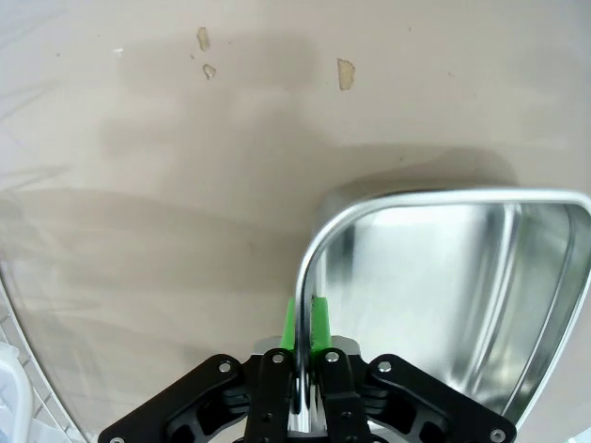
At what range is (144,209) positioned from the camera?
143mm

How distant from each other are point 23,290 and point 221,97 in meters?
0.164

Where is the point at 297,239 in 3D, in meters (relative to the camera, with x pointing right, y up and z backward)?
(0.001, -0.008, -0.150)

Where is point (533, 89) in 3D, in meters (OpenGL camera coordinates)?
(0.115, 0.064, -0.128)

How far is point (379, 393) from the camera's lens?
9.3 centimetres

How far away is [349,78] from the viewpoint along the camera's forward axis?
12.7cm

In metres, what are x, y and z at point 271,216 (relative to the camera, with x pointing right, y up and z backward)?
(-0.010, 0.002, -0.146)

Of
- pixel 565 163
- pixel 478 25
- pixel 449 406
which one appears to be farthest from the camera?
pixel 565 163

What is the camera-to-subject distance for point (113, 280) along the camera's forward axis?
0.154 m

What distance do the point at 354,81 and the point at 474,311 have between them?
5.16 inches

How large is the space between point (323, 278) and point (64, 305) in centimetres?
14.7

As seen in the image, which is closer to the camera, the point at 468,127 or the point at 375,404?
the point at 375,404

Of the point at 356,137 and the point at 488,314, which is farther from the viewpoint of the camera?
the point at 488,314

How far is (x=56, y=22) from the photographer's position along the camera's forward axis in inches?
4.31

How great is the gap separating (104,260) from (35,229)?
4.6 cm

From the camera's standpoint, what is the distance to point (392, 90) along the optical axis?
129 millimetres

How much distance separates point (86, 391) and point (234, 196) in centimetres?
18.0

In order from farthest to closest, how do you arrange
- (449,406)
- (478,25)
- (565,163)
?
(565,163), (478,25), (449,406)

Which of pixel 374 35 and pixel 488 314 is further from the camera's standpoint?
pixel 488 314

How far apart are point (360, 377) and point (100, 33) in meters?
0.168

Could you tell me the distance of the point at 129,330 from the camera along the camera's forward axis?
16.5 centimetres

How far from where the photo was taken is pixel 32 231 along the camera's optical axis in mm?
144

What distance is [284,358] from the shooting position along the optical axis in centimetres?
10.4
